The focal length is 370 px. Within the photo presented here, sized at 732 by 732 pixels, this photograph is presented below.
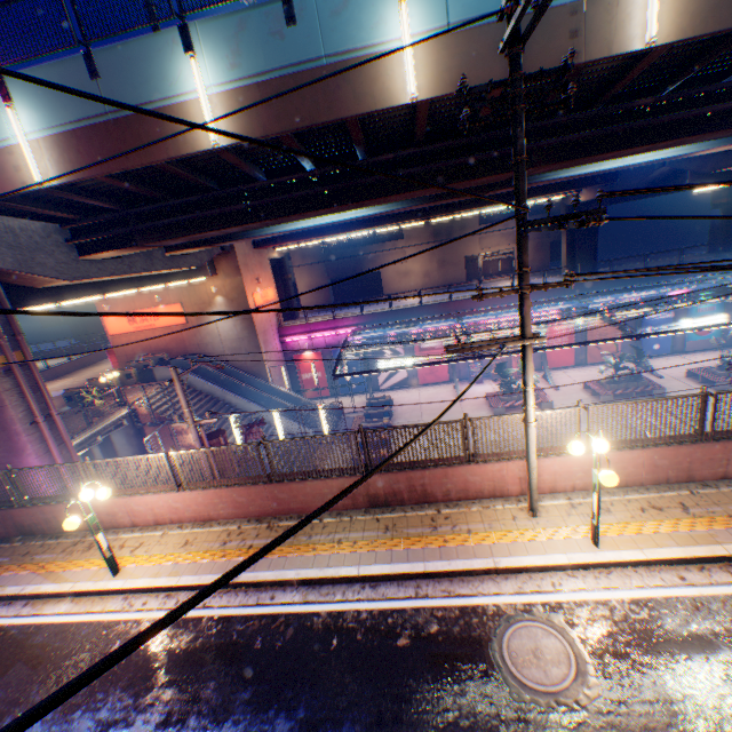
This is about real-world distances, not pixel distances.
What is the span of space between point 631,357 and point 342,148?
2371 cm

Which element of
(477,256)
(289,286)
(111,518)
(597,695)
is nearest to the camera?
(597,695)

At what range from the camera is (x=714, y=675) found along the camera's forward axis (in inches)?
204

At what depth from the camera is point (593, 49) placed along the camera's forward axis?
26.0 ft

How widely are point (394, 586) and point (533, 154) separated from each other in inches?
505

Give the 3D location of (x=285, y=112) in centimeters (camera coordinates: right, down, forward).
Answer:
(-195, -612, 884)

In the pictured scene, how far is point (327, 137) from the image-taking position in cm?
1066

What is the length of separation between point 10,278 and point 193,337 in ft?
54.6

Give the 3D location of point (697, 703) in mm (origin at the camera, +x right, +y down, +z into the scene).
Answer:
(4453, 4545, 4922)

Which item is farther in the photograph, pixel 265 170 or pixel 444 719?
pixel 265 170

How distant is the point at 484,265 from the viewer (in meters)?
50.7

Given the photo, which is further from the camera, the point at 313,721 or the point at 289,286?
the point at 289,286

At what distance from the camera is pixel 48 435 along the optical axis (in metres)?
12.2

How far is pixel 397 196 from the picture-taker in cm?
1253

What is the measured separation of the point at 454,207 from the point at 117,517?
27101 mm

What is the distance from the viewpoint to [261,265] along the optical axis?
30.6m

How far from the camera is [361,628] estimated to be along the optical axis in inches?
263

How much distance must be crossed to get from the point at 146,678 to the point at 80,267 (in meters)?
13.8

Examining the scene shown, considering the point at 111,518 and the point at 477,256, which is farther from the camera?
the point at 477,256

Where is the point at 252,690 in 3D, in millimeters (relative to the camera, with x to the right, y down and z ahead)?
(-1870, 5329, 6016)

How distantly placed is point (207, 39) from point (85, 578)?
13.0 metres

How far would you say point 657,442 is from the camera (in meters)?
8.14

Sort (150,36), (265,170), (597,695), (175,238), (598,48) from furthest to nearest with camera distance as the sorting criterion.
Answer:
1. (175,238)
2. (265,170)
3. (150,36)
4. (598,48)
5. (597,695)
